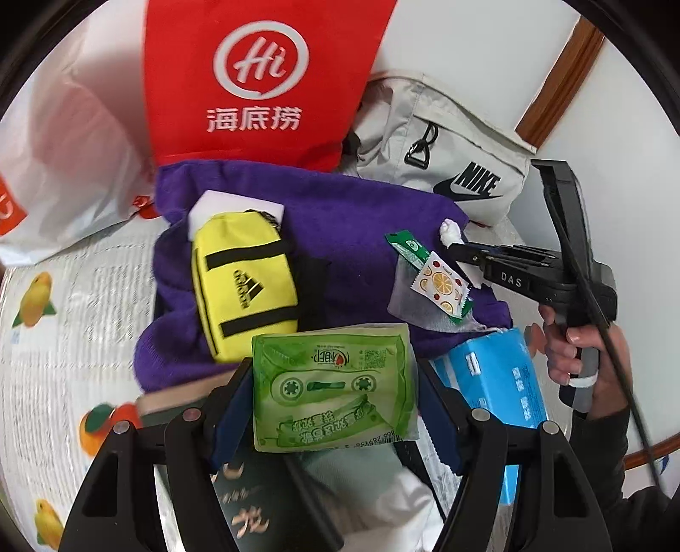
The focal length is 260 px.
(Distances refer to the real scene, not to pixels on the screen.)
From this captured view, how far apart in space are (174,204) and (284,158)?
0.14 meters

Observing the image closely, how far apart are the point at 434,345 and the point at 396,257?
114 millimetres

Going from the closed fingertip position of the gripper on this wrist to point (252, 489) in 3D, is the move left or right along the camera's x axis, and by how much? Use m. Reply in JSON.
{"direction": "left", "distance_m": 0.041}

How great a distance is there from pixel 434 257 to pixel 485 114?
268 mm

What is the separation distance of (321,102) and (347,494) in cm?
35.9

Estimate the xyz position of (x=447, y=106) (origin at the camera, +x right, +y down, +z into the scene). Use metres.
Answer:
(0.141, -0.238, 0.243)

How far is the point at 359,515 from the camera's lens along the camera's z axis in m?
0.15

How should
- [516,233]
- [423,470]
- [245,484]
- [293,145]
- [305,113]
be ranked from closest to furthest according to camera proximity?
1. [245,484]
2. [423,470]
3. [305,113]
4. [293,145]
5. [516,233]

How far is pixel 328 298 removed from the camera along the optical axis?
0.23 meters

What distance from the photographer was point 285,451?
9.5 cm

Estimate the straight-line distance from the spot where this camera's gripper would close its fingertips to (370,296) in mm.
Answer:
121

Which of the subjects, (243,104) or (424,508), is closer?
(424,508)

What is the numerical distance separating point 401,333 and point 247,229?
13.1cm

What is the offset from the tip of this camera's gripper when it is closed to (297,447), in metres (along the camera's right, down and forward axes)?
(-0.016, 0.030, -0.034)

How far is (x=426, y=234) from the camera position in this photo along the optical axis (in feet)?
1.05

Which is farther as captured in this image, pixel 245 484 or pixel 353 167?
pixel 353 167

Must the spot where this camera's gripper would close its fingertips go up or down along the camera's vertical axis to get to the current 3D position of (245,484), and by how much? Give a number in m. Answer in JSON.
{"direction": "down", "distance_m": 0.060}

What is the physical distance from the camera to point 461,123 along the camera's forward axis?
260 mm

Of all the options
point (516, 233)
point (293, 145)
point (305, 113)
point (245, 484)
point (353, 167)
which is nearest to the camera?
point (245, 484)

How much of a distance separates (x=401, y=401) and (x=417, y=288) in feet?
0.54

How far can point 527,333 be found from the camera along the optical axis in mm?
300

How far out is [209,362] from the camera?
162mm

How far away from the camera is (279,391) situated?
0.335 ft

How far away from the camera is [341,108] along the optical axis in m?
0.23

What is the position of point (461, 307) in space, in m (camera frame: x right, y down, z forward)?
(0.134, 0.013, 0.256)

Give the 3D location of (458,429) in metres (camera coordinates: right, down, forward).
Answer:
(0.037, 0.041, 0.065)

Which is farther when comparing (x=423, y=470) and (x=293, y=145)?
(x=293, y=145)
